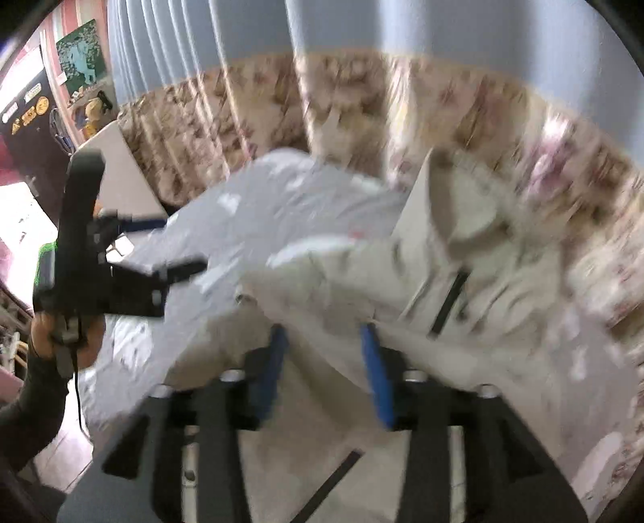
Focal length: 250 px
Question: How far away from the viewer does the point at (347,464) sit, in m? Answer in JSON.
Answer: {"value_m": 0.182}

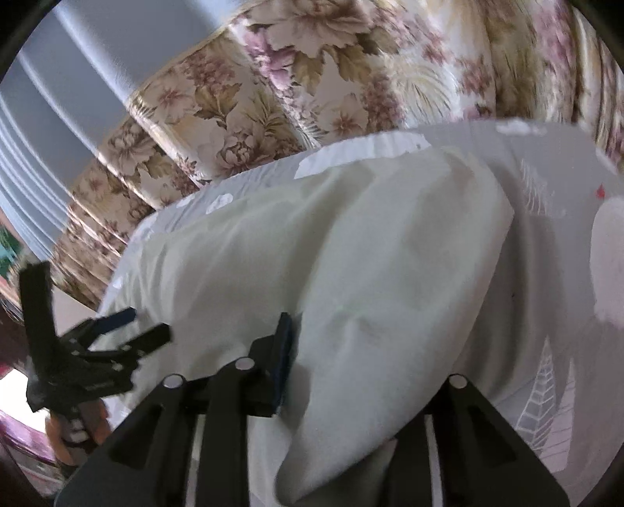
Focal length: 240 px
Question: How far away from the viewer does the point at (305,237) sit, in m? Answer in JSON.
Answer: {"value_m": 0.156}

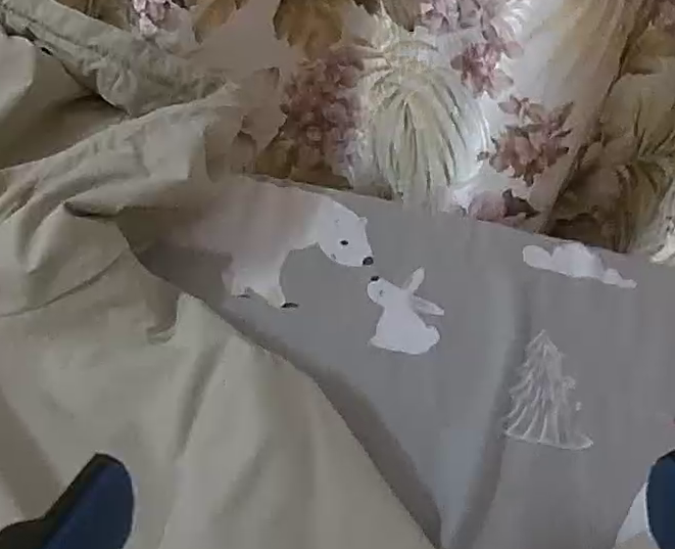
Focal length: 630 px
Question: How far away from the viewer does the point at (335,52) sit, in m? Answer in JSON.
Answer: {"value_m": 0.458}

